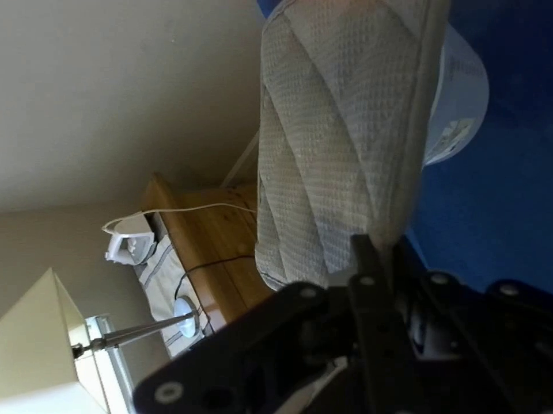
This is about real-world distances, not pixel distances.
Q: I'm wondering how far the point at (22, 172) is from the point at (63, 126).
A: About 0.24m
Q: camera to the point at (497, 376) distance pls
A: About 0.08m
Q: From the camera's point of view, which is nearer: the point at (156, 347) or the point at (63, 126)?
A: The point at (63, 126)
